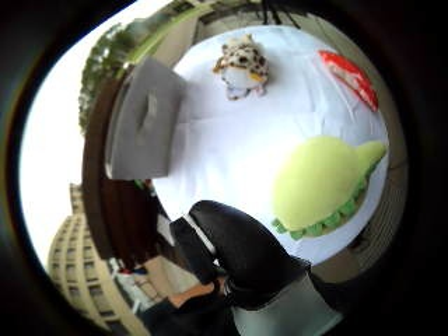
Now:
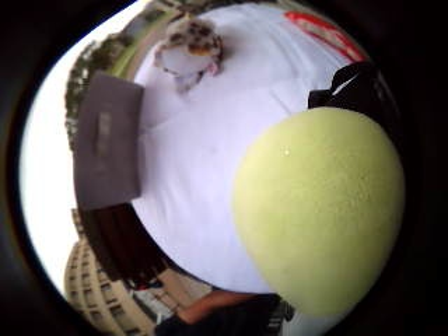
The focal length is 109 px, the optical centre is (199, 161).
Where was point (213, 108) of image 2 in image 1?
[254, 120]
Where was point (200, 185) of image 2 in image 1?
[235, 172]
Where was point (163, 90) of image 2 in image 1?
[208, 91]
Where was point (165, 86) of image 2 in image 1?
[211, 88]
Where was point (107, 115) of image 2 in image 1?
[155, 98]
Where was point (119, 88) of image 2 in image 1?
[167, 77]
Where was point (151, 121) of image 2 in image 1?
[196, 114]
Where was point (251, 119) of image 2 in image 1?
[279, 135]
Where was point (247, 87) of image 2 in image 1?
[281, 112]
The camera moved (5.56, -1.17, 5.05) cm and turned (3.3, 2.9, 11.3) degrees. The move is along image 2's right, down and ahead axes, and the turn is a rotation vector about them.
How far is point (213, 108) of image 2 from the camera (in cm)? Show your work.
In image 1: (254, 120)
Lens distortion: too large to triangulate
Depth ≈ 13.0 cm
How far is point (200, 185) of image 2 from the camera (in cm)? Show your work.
In image 1: (235, 172)
Lens distortion: small
With the camera's turn undone = (235, 172) rotated by (-3.3, -2.9, -11.3) degrees = (231, 171)
Shift in x = 231 − 200 = 31 px
Pixels from centre = 231 − 199 = 32 px
Depth = (focal length × move right − pixels from centre × move ahead) ÷ shift = (109 × 5.56 − 32 × 5.05) ÷ 31 = (606.04 − 161.6) ÷ 31 = 444.44 ÷ 31 = 14.3 cm
